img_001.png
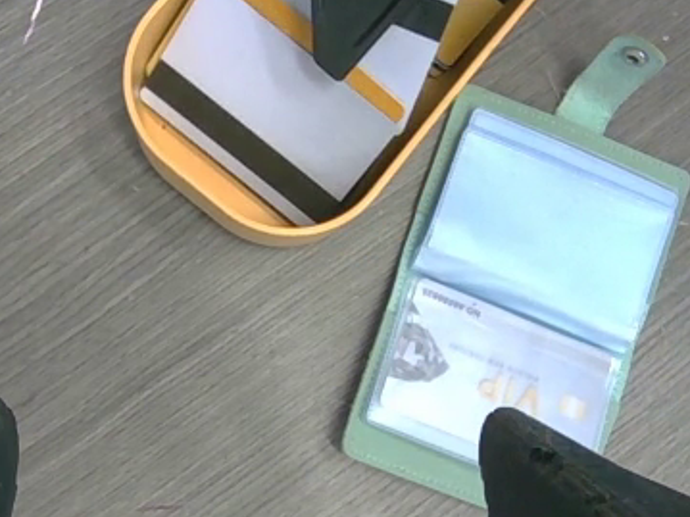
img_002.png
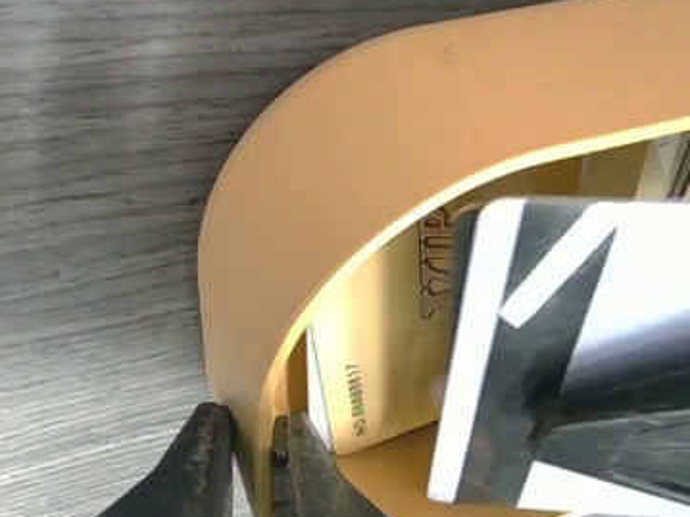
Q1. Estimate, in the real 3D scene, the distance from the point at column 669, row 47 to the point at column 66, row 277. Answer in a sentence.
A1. Between the point at column 669, row 47 and the point at column 66, row 277, the distance is 9.7 centimetres.

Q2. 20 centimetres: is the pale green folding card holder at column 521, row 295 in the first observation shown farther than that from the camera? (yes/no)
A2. yes

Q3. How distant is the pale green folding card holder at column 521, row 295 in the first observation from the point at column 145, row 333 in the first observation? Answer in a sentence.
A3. The segment joining the point at column 145, row 333 in the first observation and the pale green folding card holder at column 521, row 295 in the first observation has a length of 14.8 centimetres.

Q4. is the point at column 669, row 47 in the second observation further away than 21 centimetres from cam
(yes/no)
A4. no

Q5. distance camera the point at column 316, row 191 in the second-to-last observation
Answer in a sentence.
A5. The point at column 316, row 191 in the second-to-last observation has a depth from the camera of 31.5 centimetres.

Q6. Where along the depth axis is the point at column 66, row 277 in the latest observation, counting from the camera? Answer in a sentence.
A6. From the lens, the point at column 66, row 277 in the latest observation is about 13.4 centimetres away.

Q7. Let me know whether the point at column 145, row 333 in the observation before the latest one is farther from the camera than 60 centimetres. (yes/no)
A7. no

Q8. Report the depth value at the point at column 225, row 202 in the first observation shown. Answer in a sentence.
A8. The camera's distance to the point at column 225, row 202 in the first observation shown comes out to 31.6 centimetres.

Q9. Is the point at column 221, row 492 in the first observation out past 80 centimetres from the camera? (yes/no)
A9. no

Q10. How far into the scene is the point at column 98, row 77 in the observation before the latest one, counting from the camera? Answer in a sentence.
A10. Seen from the camera, the point at column 98, row 77 in the observation before the latest one lies at a depth of 32.3 centimetres.

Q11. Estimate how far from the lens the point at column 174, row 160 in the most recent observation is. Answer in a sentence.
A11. Seen from the camera, the point at column 174, row 160 in the most recent observation lies at a depth of 13.2 centimetres.

